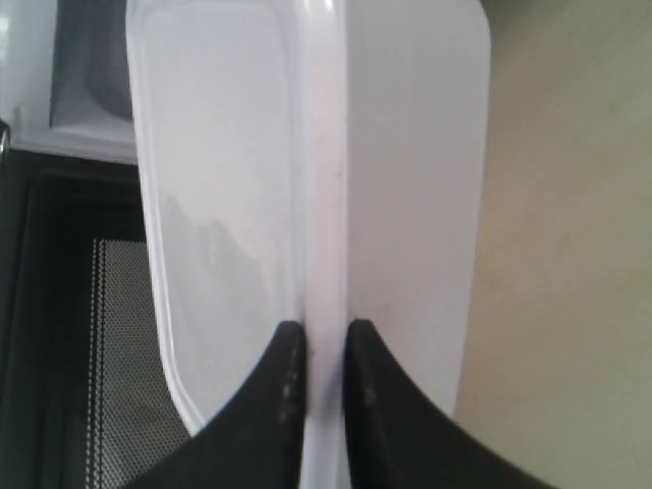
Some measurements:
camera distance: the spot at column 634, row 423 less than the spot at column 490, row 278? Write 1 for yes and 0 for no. 1
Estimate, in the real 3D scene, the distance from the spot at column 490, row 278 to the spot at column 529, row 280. Roughly 1.1 inches.
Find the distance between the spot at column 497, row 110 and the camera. The depth is 11.7 inches.
